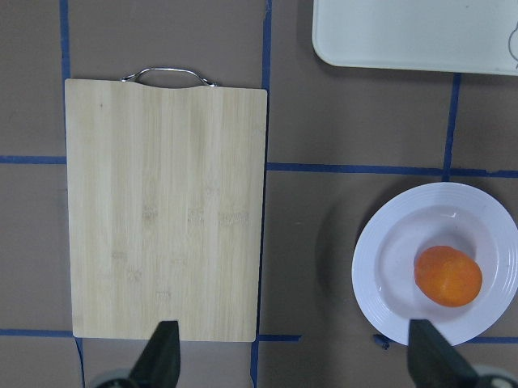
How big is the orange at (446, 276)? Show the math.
Physical size ≈ 6.9 cm
Edge pixels: (432, 300), (462, 252)
Apparent size = √((462 - 432)² + (300 - 252)²) = 57 px
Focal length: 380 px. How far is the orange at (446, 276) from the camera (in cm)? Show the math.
Depth = focal length × physical size / apparent size = 380 × 6.9 / 57 = 46.0 cm
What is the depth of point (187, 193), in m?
0.471
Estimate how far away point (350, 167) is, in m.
0.487
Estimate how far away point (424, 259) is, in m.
0.475
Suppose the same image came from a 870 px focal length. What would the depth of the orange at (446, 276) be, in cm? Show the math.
Depth = focal length × physical size / apparent size = 870 × 6.9 / 57 = 105.3 cm
